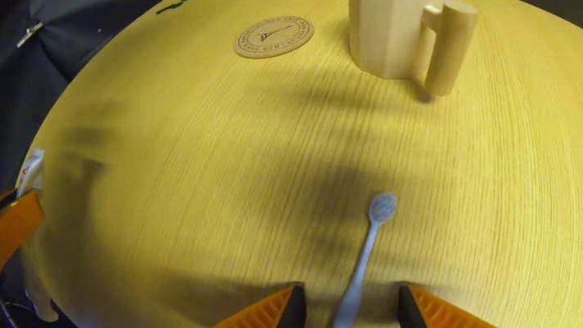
Given the surface at 545,103 and the surface at 429,263, return the one farther from the camera.
[a] the surface at 545,103
[b] the surface at 429,263
-> a
Estimate depth: the surface at 404,64.
[a] 0.083 m
[b] 0.038 m
[c] 0.182 m
-> c
Distance, the surface at 404,64 to the surface at 320,34?
[a] 0.043 m
[b] 0.068 m
[c] 0.107 m
-> c
I want the one farther from the camera, the surface at 429,188 or the surface at 320,34.
[a] the surface at 429,188
[b] the surface at 320,34
-> b
distance from camera to the surface at 535,154?
[a] 0.192 m
[b] 0.096 m
[c] 0.136 m
-> c
What's the distance from my viewpoint to the surface at 402,290?
[a] 0.116 m
[b] 0.793 m
[c] 0.220 m
[d] 0.418 m
-> a
